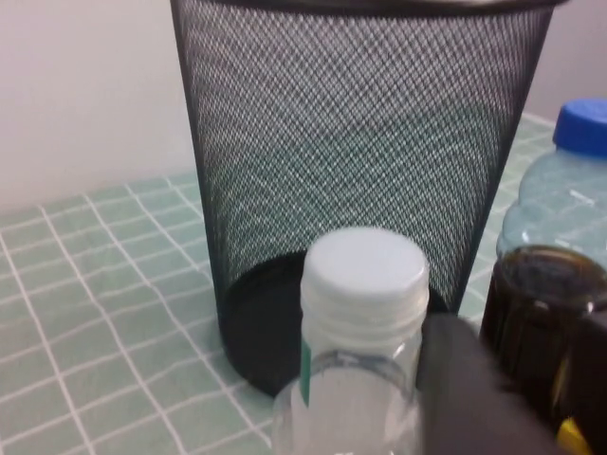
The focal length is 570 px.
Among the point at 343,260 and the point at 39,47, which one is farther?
the point at 39,47

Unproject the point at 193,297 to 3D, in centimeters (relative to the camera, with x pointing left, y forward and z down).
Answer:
(9.3, 49.7, 5.4)

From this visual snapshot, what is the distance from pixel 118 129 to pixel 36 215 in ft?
0.429

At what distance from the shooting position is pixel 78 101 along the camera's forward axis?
623mm

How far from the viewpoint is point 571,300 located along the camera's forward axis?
1.052 feet

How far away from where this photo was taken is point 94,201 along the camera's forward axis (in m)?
0.648

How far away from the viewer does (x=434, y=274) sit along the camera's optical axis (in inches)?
14.56

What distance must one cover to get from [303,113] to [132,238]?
0.329 meters

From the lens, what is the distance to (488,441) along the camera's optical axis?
64 mm

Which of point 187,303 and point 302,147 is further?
point 187,303

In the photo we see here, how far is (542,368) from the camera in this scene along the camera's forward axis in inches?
13.74

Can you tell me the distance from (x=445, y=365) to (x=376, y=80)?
0.217m

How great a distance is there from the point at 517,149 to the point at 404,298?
0.632 metres

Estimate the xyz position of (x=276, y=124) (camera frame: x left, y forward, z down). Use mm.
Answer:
(13, 317, -61)

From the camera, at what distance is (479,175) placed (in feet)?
1.076

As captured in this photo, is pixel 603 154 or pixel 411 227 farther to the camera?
pixel 411 227

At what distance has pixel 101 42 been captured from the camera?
0.604 meters

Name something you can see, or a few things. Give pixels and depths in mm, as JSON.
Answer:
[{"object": "wastebasket", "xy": [359, 143], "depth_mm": 310}]
